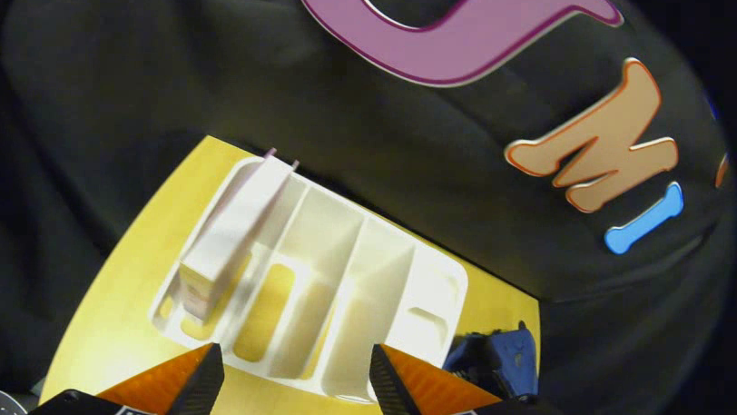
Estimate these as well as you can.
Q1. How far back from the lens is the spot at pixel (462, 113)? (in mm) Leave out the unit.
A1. 343

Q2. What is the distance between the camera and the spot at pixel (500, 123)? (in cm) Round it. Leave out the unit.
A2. 34

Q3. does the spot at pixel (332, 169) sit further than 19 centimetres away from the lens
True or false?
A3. True.

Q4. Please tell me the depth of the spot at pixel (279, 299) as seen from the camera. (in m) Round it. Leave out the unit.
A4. 0.40

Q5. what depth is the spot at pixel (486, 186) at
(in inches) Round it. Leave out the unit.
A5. 18

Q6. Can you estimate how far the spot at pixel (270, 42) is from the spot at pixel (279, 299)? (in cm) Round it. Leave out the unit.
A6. 40

